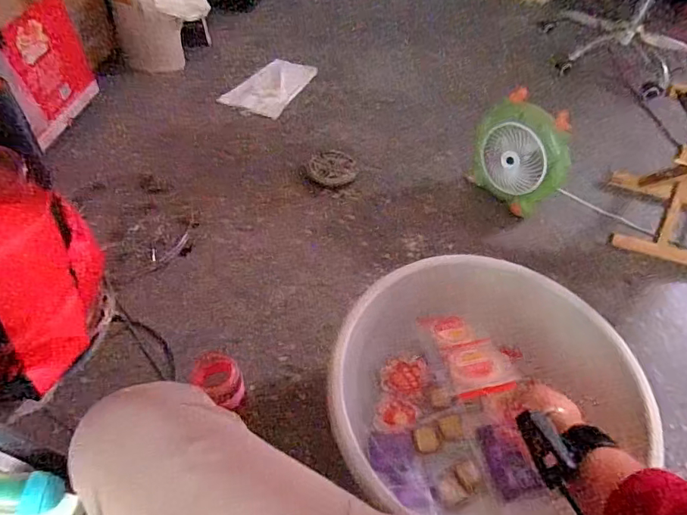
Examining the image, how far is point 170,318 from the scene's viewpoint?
991 millimetres

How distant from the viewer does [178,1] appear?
1.486 metres

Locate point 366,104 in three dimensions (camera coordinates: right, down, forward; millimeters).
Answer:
(71, -480, 1456)

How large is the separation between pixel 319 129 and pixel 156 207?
539 millimetres

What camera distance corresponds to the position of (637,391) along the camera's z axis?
2.324 ft

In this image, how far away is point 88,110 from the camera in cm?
132.3

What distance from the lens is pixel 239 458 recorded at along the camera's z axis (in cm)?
38.6

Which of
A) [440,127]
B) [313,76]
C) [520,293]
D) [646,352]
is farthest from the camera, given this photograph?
[313,76]

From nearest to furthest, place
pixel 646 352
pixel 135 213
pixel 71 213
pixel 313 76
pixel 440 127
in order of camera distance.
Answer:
pixel 71 213 → pixel 646 352 → pixel 135 213 → pixel 440 127 → pixel 313 76

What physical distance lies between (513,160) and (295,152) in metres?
0.599

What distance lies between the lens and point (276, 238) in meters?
1.154

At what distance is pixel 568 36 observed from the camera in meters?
1.759

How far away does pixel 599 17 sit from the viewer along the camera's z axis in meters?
1.724

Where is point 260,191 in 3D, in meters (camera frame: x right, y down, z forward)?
(-0.222, -0.174, 1.238)

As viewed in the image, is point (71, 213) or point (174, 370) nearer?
point (71, 213)

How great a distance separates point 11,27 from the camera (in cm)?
105.7

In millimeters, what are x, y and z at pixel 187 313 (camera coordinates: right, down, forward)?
(-338, 122, 1008)

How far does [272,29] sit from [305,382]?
1.446m

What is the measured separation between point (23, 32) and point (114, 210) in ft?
1.511

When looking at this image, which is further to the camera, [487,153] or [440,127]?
[440,127]

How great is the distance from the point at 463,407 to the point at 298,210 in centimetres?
62.2

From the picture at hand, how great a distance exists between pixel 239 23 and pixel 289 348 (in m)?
1.321
